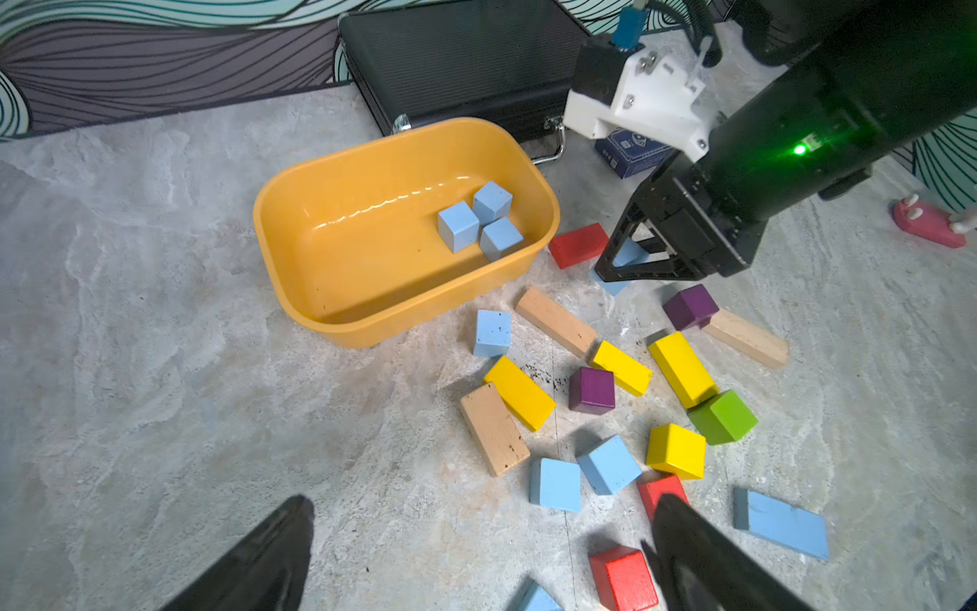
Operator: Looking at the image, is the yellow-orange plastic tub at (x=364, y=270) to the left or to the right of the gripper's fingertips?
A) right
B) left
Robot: B) left
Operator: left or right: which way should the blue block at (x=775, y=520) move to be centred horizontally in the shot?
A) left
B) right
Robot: A) left
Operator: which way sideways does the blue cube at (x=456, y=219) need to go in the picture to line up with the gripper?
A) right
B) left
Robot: A) right
